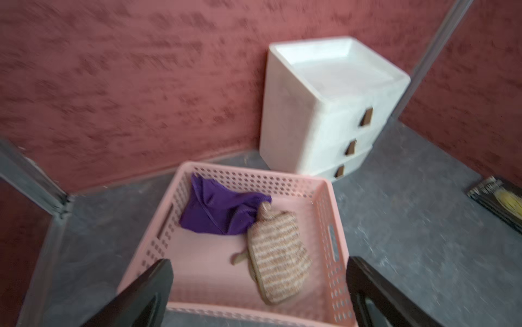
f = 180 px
Operator: Teleop here, how wide is the fabric at x=280, y=259 so I can set the jaws (m)? Format: JSON
Robot: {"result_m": 0.101}
